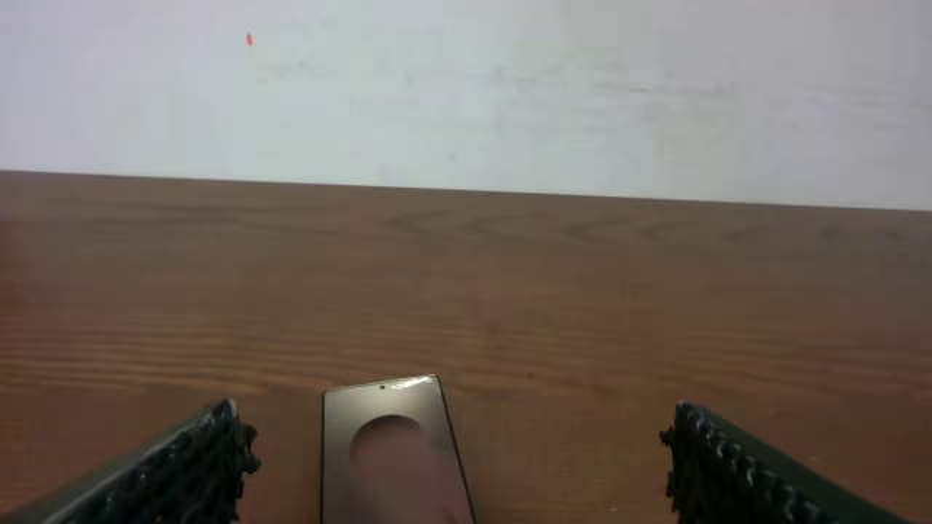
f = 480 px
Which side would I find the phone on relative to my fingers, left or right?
left
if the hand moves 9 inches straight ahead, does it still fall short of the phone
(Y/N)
N
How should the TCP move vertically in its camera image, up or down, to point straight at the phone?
down
